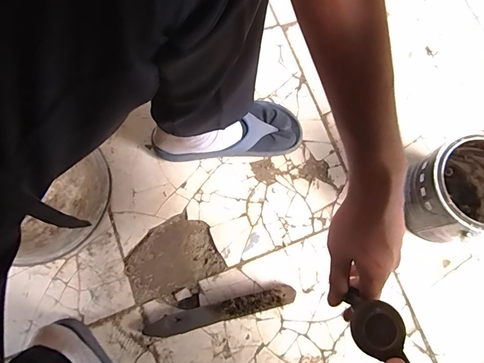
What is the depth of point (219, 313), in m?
0.549
